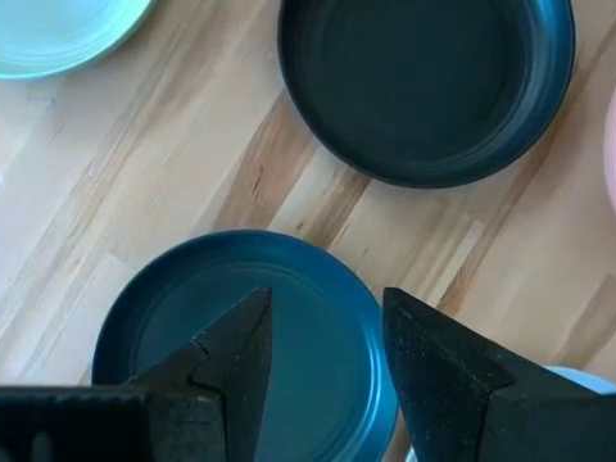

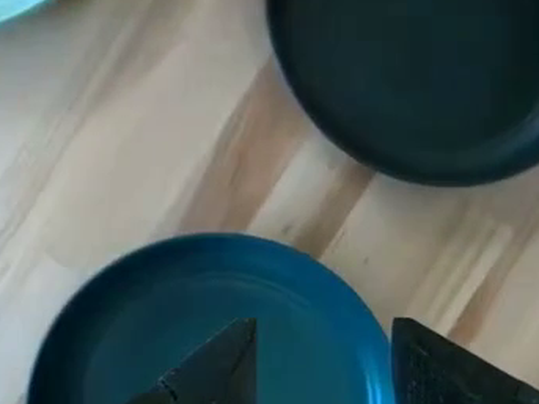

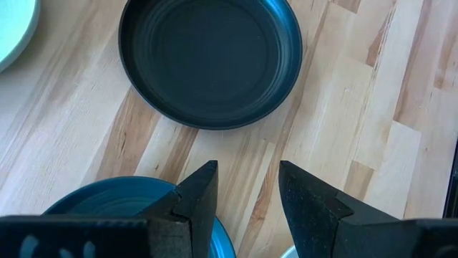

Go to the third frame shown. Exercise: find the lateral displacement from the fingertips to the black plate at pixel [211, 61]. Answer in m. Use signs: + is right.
-0.033
